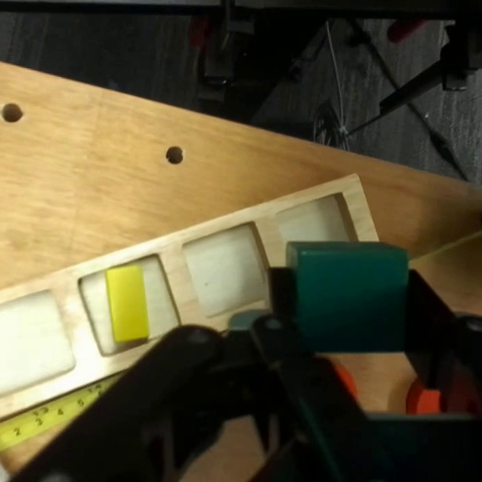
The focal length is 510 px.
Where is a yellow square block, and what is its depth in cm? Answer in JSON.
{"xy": [127, 304], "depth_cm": 22.2}
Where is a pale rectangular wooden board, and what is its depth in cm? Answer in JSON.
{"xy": [181, 281], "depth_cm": 24.5}
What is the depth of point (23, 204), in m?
0.243
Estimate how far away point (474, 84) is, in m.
1.354
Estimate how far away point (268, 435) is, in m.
0.109
